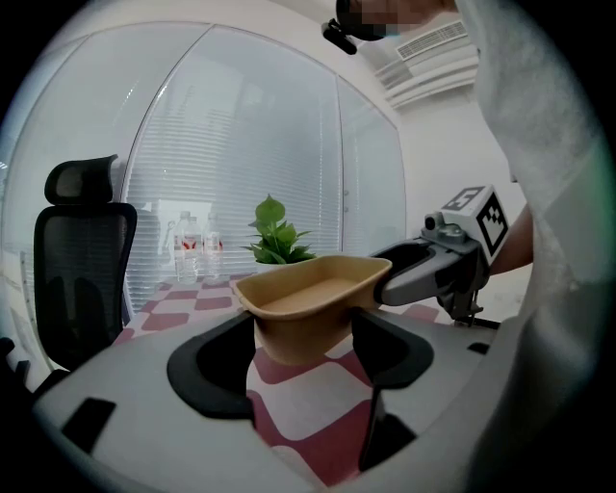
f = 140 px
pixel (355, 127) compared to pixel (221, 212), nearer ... pixel (221, 212)
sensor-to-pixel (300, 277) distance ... 0.154 meters
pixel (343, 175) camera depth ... 0.884 meters
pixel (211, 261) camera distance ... 0.394 meters
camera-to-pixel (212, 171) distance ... 0.490 meters
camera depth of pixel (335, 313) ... 0.090 meters
